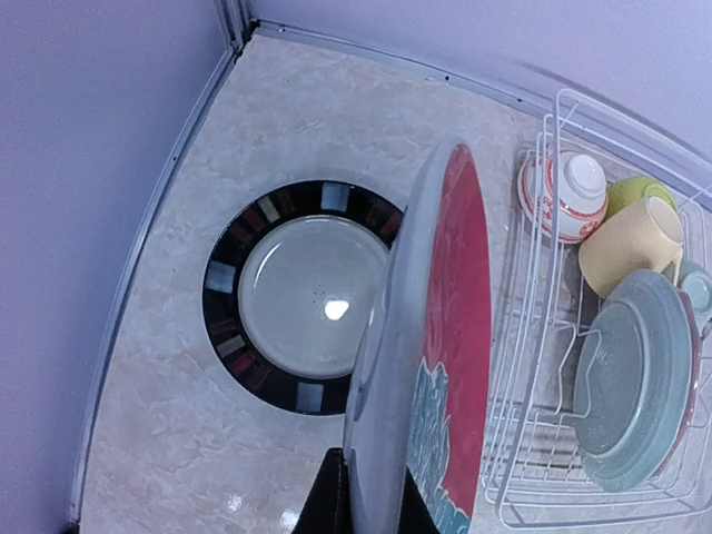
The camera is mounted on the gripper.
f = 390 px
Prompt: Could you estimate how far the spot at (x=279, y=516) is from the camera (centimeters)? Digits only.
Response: 33.8

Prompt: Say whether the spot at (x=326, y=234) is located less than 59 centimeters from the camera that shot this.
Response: Yes

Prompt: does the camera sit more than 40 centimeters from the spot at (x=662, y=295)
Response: No

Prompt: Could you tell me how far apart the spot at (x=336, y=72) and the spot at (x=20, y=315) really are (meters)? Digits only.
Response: 0.429

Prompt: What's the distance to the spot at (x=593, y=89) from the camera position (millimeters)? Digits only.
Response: 393

